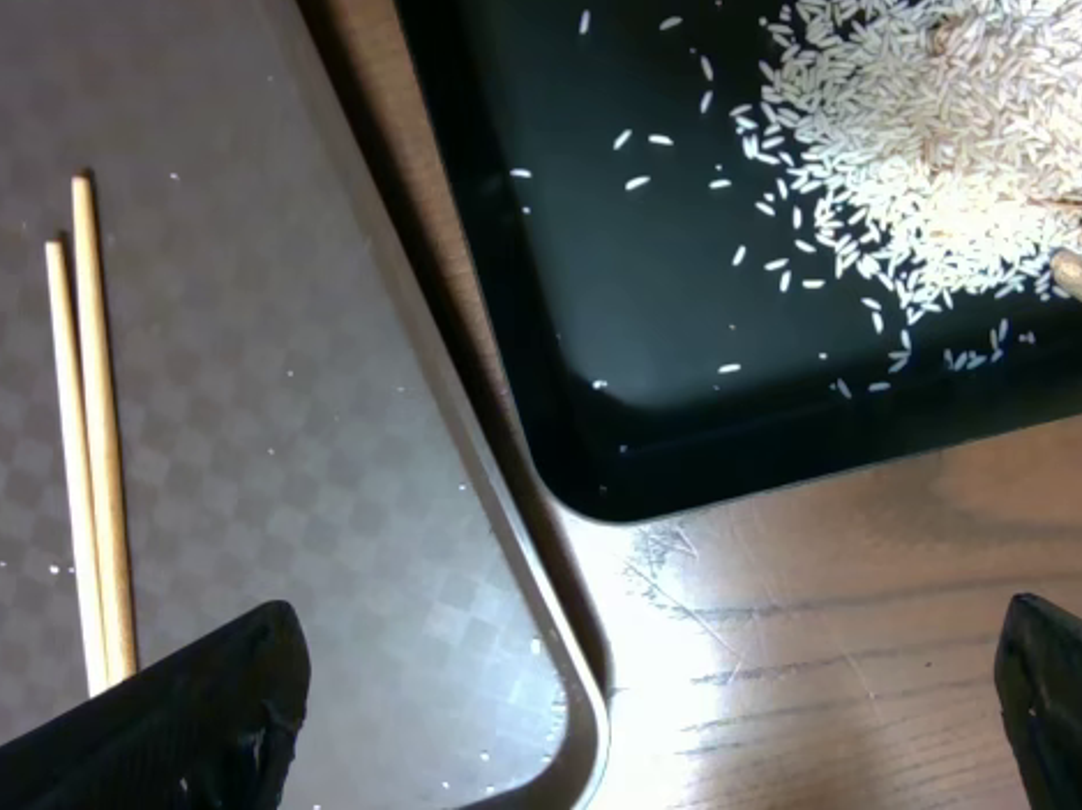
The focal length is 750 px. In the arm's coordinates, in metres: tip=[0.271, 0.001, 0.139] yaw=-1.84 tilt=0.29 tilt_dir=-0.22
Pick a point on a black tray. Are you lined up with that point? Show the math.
Black tray: at (626, 305)
Going straight down, the gripper lands at: (646, 436)
Gap right in the picture ≈ -0.006 m
Gap up in the picture ≈ 0.042 m
Picture right, in the arm's axes = (cos(yaw), sin(yaw)) = (cos(-1.84), sin(-1.84)) = (-0.266, -0.964)
Picture up, in the arm's axes = (-sin(yaw), cos(yaw)) = (0.964, -0.266)
Move = gap right × picture right + gap up × picture up = -0.006 × (-0.266, -0.964) + 0.042 × (0.964, -0.266) = (0.042, -0.005) m
Goal = tip + move = (0.271, 0.001) + (0.042, -0.005) = (0.313, -0.004) m
Distance to move = √(0.042² + (-0.005)²) = 0.042 m
Lined up (within 0.02 m)? 0.042 ≥ 0.02, so no
